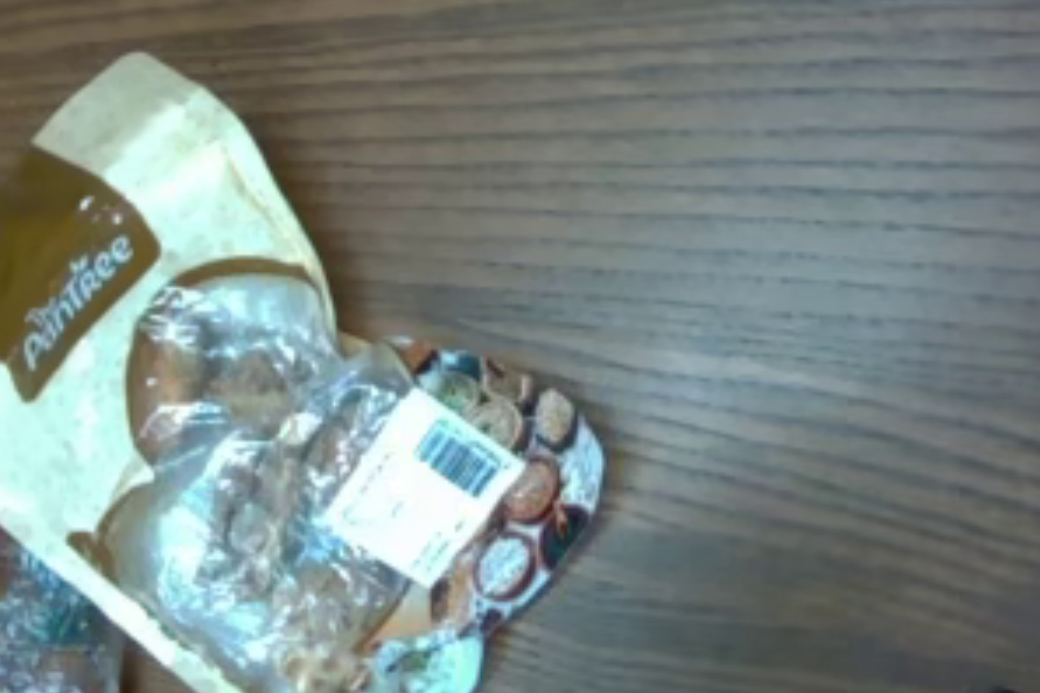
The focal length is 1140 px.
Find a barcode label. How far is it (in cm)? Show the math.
Location: (411, 509)
Opposite edges: (377, 559), (466, 425)
Span in the image = √((466 − 377)² + (559 − 425)²) = 161 px
Actual span ≈ 4.8 cm
Depth = focal length × actual span ÷ span in the image = 1140 × 4.8 ÷ 161 = 34.0 cm
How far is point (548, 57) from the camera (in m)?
0.360
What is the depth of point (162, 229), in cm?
35.2
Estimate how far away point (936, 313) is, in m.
0.319
